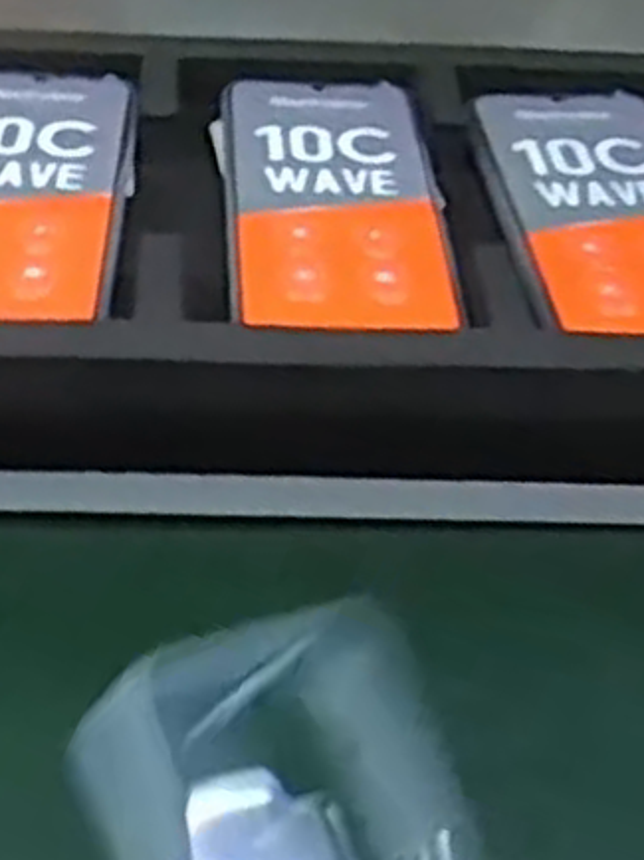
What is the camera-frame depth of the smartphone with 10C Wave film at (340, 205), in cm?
53.1
